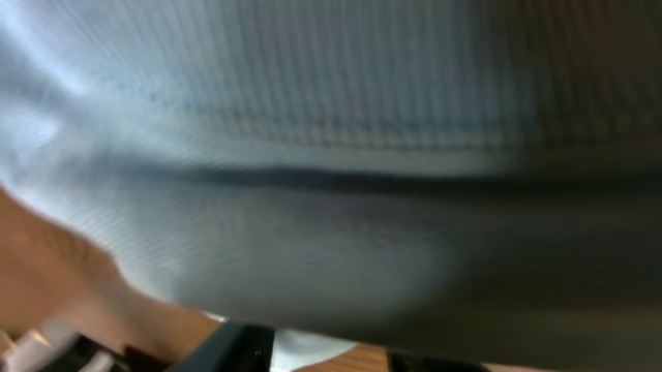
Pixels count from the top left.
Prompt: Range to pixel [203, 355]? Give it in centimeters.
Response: 5.8 centimeters

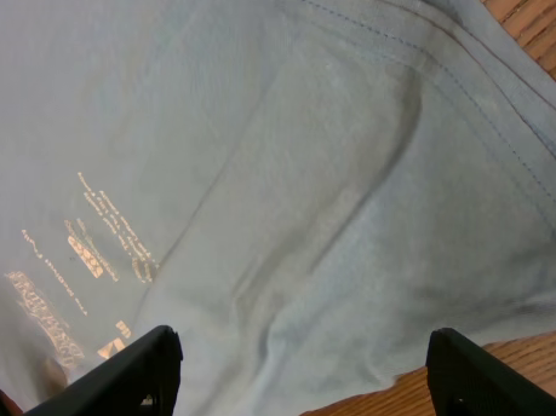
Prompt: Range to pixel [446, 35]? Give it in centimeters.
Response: 14.2 centimeters

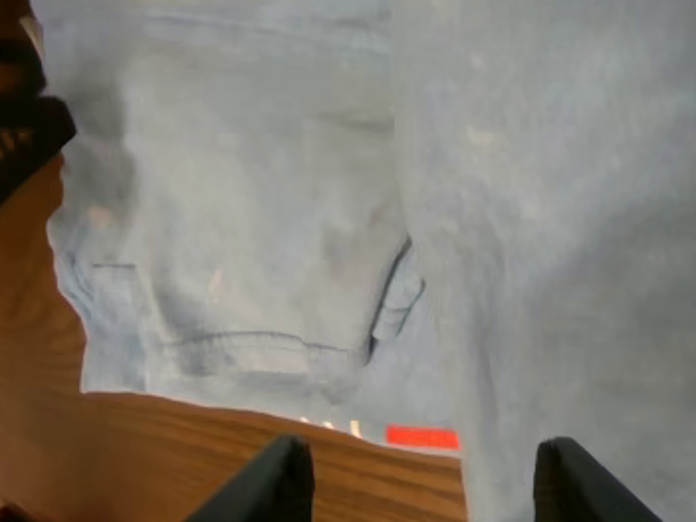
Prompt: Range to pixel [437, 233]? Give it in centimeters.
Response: 20.7 centimeters

